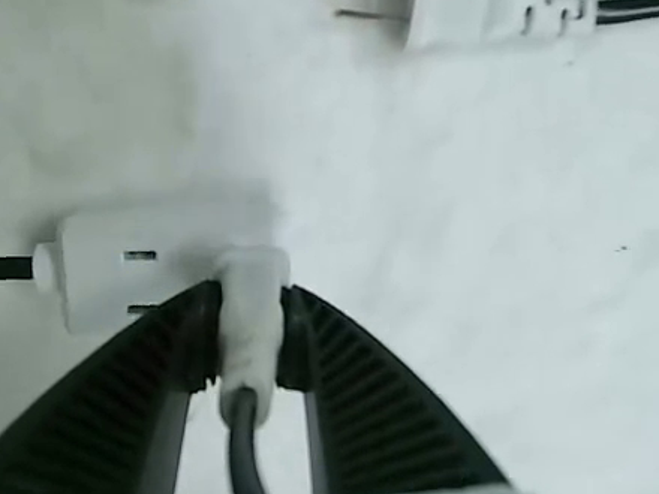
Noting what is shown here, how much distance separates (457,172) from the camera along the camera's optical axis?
15.7 cm

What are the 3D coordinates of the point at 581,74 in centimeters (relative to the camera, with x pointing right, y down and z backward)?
(5.4, -3.8, -15.3)

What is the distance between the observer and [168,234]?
0.158 m

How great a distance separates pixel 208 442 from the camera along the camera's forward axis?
0.172 meters

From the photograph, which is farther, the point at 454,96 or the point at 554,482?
the point at 554,482

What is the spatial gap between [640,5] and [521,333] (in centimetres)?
7.6

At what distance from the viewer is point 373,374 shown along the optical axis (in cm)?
10.9

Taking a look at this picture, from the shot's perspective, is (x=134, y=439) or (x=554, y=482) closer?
(x=134, y=439)

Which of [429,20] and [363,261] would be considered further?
[363,261]

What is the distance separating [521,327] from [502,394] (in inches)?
0.69

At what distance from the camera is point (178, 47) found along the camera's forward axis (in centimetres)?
14.7

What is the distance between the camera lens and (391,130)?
15.4cm

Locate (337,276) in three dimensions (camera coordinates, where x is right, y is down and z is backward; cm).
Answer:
(0.2, 0.7, -16.2)

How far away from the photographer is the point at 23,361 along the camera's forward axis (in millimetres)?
165

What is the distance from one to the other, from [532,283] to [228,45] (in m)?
0.089

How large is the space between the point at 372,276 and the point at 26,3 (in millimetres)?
100

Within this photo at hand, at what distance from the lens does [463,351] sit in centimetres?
16.8

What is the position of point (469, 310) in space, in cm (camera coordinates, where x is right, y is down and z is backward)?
(3.3, 1.5, -16.5)

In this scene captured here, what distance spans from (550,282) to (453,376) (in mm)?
32

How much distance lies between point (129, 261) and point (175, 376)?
5.7cm

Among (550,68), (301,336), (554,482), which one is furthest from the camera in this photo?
(554,482)

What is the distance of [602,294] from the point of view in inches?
6.51

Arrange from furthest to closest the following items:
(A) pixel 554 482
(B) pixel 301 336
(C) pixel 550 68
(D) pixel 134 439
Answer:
(A) pixel 554 482, (C) pixel 550 68, (B) pixel 301 336, (D) pixel 134 439
